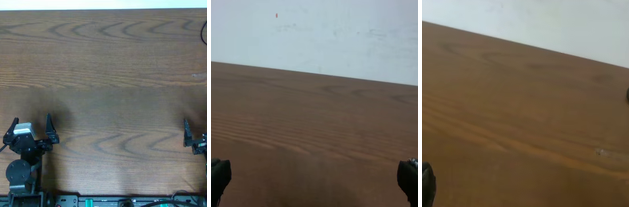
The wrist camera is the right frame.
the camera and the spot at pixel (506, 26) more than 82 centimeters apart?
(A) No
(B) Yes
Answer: A
